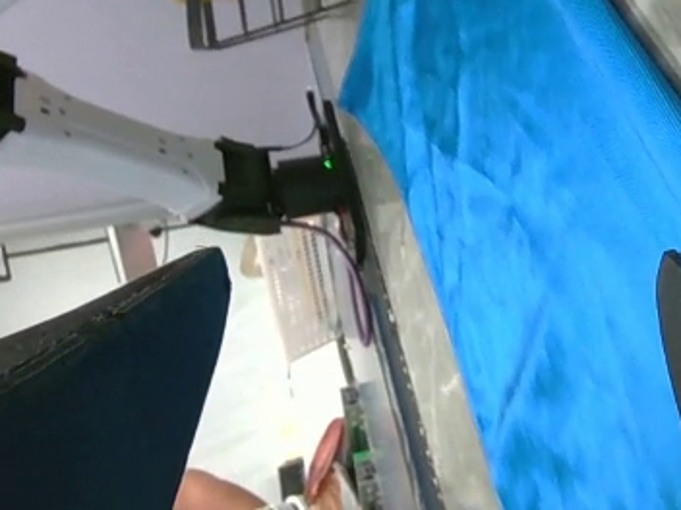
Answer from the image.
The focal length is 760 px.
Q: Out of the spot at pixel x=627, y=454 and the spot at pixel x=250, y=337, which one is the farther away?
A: The spot at pixel x=250, y=337.
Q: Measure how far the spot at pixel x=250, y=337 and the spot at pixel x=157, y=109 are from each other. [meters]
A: 2.1 metres.
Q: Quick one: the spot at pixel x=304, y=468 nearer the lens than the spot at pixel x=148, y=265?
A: No.
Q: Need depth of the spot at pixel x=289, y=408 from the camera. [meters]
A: 3.0 metres.
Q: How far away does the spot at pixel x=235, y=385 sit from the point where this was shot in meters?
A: 3.0 metres.
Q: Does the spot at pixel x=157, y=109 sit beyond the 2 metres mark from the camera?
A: No.
